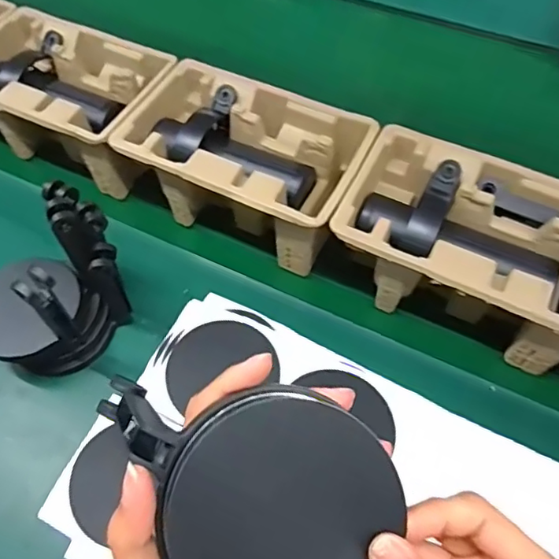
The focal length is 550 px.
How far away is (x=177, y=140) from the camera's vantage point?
522 mm

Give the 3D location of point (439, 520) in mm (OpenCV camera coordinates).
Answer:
(66, 100, 238)

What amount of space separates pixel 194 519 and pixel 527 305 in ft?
1.029

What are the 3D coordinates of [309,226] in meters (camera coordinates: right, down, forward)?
(0.025, -0.046, 0.478)

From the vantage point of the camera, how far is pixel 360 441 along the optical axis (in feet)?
0.781

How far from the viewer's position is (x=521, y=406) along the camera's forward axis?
1.628 feet

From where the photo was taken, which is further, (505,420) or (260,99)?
(260,99)

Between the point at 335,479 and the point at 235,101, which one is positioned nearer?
the point at 335,479

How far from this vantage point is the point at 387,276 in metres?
0.495

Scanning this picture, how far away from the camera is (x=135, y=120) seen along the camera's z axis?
0.530 metres

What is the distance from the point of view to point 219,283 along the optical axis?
21.31 inches

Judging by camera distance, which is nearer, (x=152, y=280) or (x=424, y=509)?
(x=424, y=509)

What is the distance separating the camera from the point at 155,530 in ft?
0.716

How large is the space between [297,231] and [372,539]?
0.312 m

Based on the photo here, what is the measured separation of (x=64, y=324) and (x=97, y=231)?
0.084 m

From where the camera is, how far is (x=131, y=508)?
21.6cm

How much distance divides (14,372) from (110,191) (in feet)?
0.711

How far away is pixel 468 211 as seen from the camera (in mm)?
502

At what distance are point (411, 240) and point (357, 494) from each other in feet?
0.892

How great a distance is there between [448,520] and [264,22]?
96.4cm

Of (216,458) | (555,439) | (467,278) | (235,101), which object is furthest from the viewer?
(235,101)

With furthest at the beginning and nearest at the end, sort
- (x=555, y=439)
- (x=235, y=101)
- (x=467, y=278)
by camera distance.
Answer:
(x=235, y=101) > (x=555, y=439) > (x=467, y=278)

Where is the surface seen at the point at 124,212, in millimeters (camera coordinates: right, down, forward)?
(-178, -76, 615)
